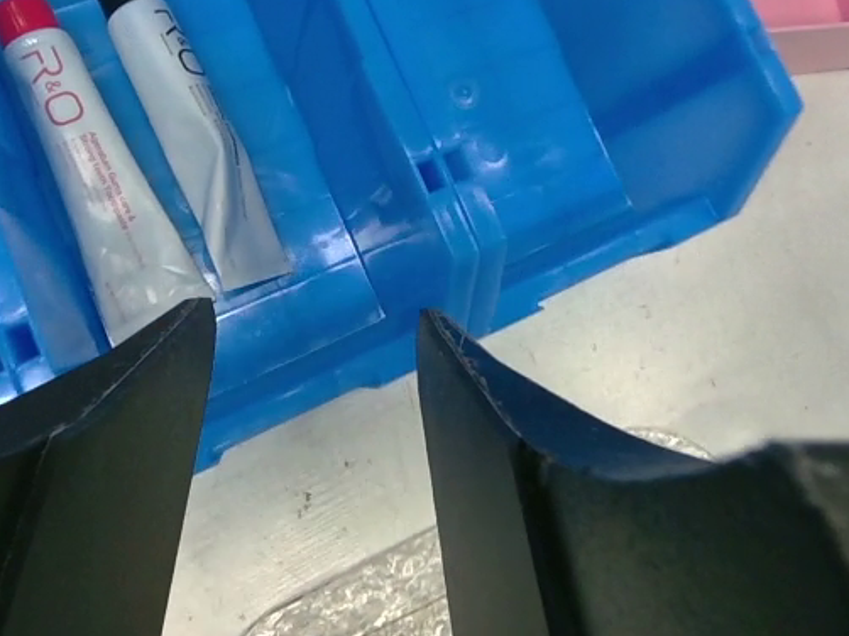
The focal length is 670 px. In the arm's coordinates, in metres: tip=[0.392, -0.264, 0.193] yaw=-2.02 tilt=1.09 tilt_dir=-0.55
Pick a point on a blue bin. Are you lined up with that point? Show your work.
Blue bin: at (482, 44)
Going straight down, the gripper lands at: (260, 348)
Offset right in the image ~ 0.115 m
Offset up in the image ~ 0.165 m
Image right, in the arm's axes = (cos(yaw), sin(yaw)) = (cos(-2.02), sin(-2.02)) = (-0.434, -0.901)
Image up, in the arm's axes = (-sin(yaw), cos(yaw)) = (0.901, -0.434)
Move = offset right * image right + offset up * image up = 0.115 * (-0.434, -0.901) + 0.165 * (0.901, -0.434) = (0.099, -0.175) m
New position = tip + move = (0.392, -0.264) + (0.099, -0.175) = (0.491, -0.439) m
Length of the move = sqrt(0.099**2 + (-0.175)**2) = 0.201 m
Lined up (within 0.02 m)? 0.201 >= 0.02, so no
